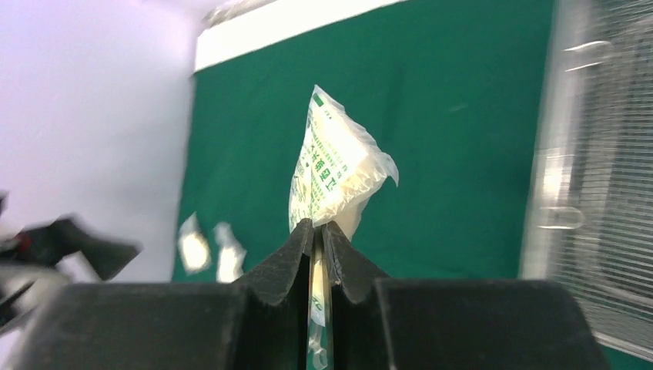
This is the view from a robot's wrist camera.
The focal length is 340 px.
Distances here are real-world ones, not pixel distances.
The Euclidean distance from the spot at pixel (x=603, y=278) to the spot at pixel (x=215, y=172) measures 645mm.
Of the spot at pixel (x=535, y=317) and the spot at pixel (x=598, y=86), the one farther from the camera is the spot at pixel (x=598, y=86).
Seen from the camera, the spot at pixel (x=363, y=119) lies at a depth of 434mm.
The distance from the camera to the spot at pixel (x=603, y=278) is 254mm.
